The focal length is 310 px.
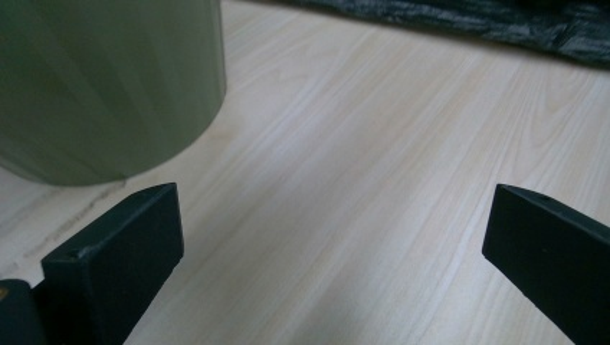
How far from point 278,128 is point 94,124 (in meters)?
0.107

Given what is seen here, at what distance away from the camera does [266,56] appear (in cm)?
25.3

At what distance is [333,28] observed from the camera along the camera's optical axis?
27.6 centimetres

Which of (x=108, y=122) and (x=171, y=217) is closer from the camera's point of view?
(x=171, y=217)

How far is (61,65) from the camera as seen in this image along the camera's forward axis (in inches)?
4.69

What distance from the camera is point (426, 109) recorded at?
0.233m

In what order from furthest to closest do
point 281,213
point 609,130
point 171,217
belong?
1. point 609,130
2. point 281,213
3. point 171,217

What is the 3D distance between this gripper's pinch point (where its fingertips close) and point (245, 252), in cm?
8.1

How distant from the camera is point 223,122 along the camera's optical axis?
0.216 m

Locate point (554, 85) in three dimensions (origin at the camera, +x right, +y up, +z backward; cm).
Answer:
(20.5, 7.2, -25.4)

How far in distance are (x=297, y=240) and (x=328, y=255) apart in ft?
0.064

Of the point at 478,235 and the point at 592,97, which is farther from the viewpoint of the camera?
the point at 592,97

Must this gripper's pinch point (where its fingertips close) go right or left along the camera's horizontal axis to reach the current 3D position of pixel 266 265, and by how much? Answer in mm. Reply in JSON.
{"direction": "left", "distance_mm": 30}

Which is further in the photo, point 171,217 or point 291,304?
point 291,304

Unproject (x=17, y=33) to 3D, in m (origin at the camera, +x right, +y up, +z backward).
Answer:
(-0.097, 0.047, -0.105)

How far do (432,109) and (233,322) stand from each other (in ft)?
0.639

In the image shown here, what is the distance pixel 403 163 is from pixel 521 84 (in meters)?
0.137

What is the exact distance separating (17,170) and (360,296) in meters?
0.198

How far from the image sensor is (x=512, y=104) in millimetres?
241

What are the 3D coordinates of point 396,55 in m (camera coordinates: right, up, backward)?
(0.077, 0.099, -0.262)

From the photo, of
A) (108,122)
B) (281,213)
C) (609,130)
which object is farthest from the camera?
(609,130)

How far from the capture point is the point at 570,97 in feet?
0.814

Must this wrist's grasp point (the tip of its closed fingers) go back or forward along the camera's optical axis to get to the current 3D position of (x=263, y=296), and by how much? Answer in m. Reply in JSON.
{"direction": "forward", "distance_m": 0.048}

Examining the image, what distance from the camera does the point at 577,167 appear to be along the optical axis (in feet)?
0.699

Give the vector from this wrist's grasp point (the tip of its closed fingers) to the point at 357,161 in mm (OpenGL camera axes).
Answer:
(25, 15, -92)

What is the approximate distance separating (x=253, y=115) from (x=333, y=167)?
2.68 inches

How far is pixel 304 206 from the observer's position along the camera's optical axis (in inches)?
7.39
